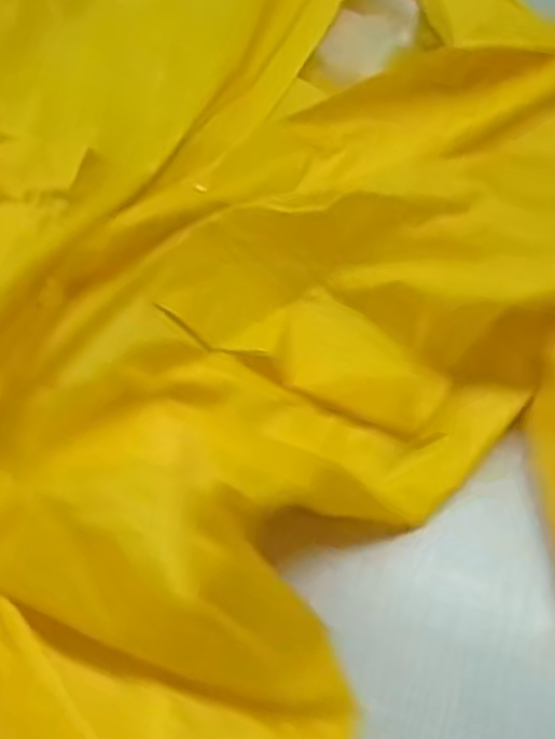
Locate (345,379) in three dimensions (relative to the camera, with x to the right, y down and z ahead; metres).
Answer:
(0.041, 0.005, 0.552)

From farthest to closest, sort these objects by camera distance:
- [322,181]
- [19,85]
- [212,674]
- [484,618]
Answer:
[19,85] → [322,181] → [484,618] → [212,674]

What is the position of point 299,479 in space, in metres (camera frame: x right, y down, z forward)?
(0.009, 0.053, 0.434)

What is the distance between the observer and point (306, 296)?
1.832 ft

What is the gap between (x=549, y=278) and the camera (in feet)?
1.712

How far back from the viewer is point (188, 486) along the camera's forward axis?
43.0 cm

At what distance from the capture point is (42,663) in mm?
446

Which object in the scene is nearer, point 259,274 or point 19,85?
point 259,274

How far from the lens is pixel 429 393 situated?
55.2cm

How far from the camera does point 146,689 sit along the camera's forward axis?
0.458 m

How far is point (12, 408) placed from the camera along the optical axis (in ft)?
1.635

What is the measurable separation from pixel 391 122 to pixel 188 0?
0.239m

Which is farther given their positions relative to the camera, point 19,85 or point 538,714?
point 19,85

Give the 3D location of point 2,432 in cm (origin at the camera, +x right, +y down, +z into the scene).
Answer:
(-15.9, 3.6, 49.2)

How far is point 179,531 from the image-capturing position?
0.422 meters

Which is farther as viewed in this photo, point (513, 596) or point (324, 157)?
point (324, 157)

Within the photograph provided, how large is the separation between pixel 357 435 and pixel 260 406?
0.204 ft

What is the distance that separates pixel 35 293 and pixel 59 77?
228 mm

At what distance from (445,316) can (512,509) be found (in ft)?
0.396

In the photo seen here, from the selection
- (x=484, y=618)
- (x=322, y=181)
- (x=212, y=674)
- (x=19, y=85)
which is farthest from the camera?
(x=19, y=85)

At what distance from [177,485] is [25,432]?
0.380ft

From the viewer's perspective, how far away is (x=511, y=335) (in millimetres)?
532

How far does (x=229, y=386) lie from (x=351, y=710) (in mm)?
192
